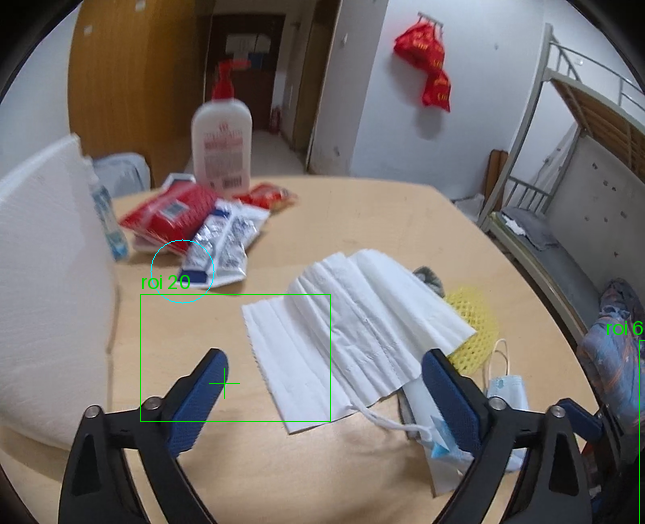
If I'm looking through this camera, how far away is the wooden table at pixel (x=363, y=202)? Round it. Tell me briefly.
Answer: 39 centimeters or so.
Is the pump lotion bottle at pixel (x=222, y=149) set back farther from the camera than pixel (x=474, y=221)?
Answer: no
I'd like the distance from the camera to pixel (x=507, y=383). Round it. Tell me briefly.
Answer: Around 16 centimeters.
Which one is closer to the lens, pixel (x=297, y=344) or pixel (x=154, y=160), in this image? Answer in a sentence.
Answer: Pixel (x=297, y=344) is closer to the camera.
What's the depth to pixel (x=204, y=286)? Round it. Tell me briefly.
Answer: Approximately 22 centimeters.
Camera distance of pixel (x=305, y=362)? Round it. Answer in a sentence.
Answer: I'd estimate 18 centimeters.
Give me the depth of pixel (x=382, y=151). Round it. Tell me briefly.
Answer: Depth: 146 centimeters.
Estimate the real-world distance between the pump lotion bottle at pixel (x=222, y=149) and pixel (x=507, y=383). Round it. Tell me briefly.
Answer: Around 41 centimeters.
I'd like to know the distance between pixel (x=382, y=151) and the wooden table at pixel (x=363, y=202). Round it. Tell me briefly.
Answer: 133 centimeters
